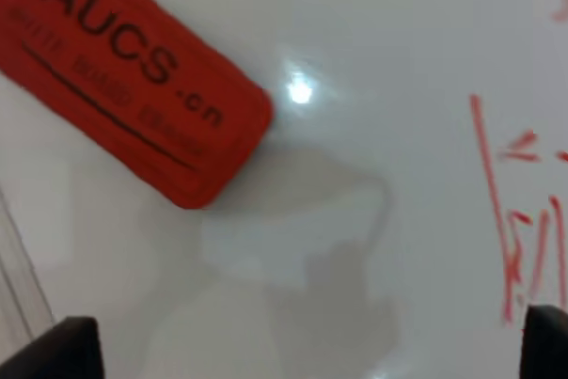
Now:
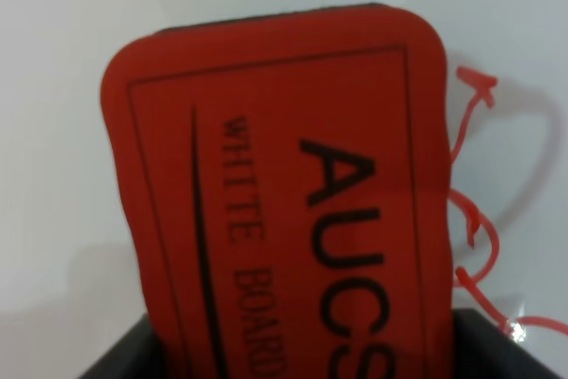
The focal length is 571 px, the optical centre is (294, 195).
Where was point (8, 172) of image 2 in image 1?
out of view
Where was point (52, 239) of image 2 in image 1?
out of view
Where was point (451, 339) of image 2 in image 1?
on the gripper
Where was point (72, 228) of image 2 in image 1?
out of view
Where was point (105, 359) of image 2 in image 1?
on the gripper
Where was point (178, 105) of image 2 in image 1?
out of view
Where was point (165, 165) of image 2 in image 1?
out of view
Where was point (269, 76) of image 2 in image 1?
out of view
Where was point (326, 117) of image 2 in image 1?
out of view
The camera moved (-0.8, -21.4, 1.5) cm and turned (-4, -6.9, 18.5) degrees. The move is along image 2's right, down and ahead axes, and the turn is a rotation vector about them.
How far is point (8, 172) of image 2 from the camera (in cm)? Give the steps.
Match in image 1: out of view, so can't triangulate
Depth ≈ 18.3 cm
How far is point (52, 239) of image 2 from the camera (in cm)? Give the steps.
Match in image 1: out of view, so can't triangulate
Depth ≈ 18.9 cm
